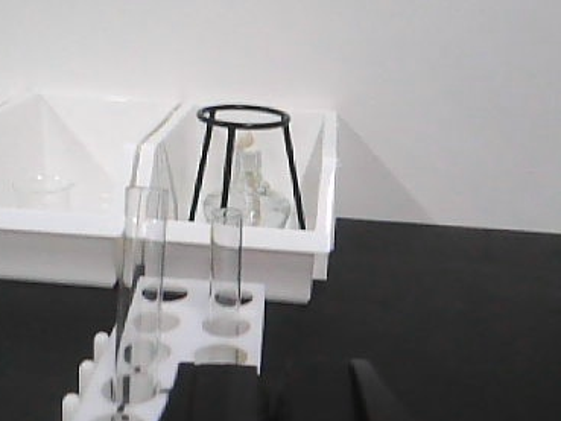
If I drew a straight line from the dark counter at pixel (467, 333) to the white rack at pixel (186, 309), how long would it be? Use a full sentence.
Measured point to point, the dark counter at pixel (467, 333) and the white rack at pixel (186, 309) are 0.274 m apart.

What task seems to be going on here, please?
The robot seems to be handling or arranging laboratory glassware.

Relative to the camera, is the point at (494, 280) farther off than the point at (481, 183)?
Nope

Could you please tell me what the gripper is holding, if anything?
Nothing that can be seen

the depth at the white rack at pixel (186, 309)? Use a full sentence.
Measured from the camera, the white rack at pixel (186, 309) is 0.369 m away.

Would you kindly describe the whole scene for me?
Two clear glass tubes stand in a white rack with round holes, on a dark surface. Behind it are white bins, one with a black three-legged ring stand and a clear glass vessel in it, and another with a clear glass item. The wall behind is plain and white, and dark gripper parts show at the bottom edge.

depth of the dark counter at pixel (467, 333)
Use a full sentence.
Seen from the camera, the dark counter at pixel (467, 333) lies at a depth of 0.566 m.

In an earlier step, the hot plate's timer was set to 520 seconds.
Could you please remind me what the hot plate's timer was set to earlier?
520 seconds

